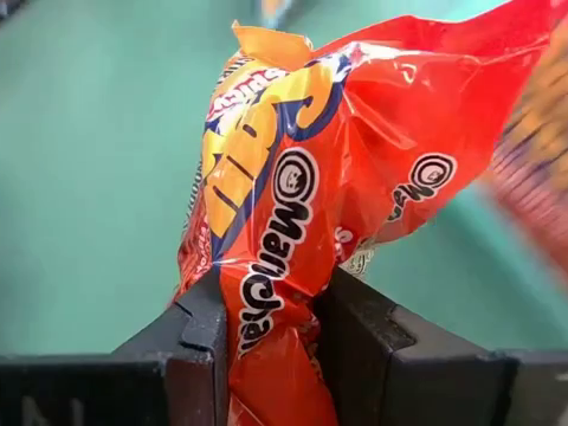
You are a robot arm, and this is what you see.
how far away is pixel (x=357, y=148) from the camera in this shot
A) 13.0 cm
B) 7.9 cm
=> B) 7.9 cm
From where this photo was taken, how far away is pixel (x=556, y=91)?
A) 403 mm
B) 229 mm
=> B) 229 mm
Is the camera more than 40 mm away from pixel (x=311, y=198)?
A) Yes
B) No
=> A) Yes
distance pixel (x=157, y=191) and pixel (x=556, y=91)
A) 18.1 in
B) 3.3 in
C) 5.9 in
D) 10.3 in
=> D) 10.3 in
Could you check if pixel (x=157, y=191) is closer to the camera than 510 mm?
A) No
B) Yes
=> B) Yes
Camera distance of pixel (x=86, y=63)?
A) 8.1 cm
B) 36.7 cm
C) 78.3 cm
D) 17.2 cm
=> B) 36.7 cm
